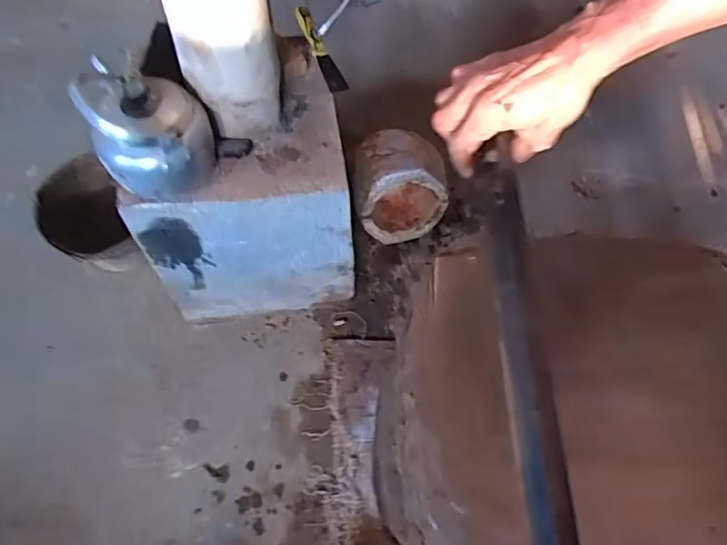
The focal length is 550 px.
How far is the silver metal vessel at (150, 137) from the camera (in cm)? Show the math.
Opposite edges: (94, 56), (160, 199)
True span ≈ 22.4 cm
Span in pixels = √((160 - 94)² + (199 - 56)²) = 157 px
Distance = focal length × true span / span in pixels = 550 × 22.4 / 157 = 78.5 cm
